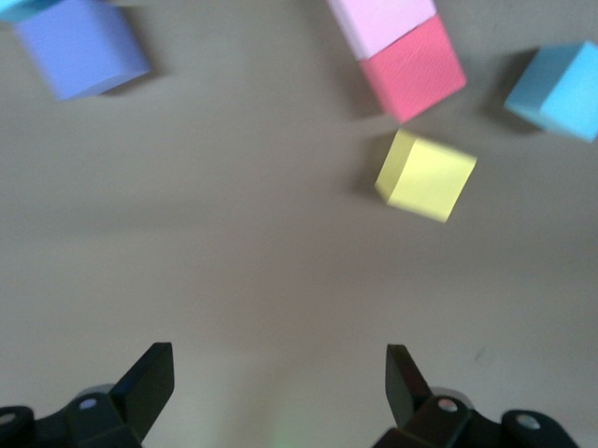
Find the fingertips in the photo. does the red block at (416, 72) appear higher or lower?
higher

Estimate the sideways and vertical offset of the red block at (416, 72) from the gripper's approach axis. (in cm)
10.4 centimeters right, 17.8 centimeters up

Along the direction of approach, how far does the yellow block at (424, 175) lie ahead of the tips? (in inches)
6.9 inches

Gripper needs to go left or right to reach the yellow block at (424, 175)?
right

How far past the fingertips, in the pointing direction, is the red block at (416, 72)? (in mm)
147 millimeters

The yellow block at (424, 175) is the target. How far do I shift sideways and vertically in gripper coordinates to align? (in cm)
12.2 centimeters right, 9.6 centimeters up

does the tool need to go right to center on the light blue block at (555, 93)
yes

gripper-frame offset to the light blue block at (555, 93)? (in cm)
22.4 centimeters right, 16.3 centimeters up, 15.5 centimeters forward

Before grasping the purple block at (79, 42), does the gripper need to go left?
yes

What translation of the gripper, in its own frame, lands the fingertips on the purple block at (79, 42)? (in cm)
16.9 centimeters left, 20.0 centimeters up, 14.3 centimeters forward

